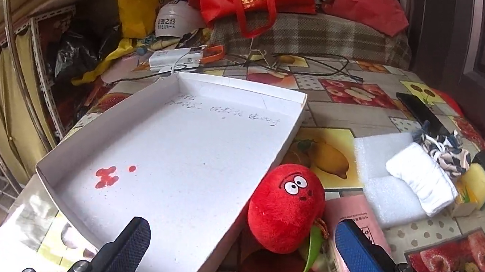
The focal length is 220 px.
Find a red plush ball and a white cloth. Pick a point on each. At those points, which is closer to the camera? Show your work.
Red plush ball: pixel (286, 201), depth ≈ 13.7 cm
White cloth: pixel (411, 166), depth ≈ 17.6 cm
Depths: 13.7 < 17.6
Closer to the camera: red plush ball
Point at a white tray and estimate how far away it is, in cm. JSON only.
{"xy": [202, 139], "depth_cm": 28.5}
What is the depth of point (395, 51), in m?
0.576
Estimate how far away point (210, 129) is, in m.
0.303
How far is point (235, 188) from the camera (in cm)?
22.3
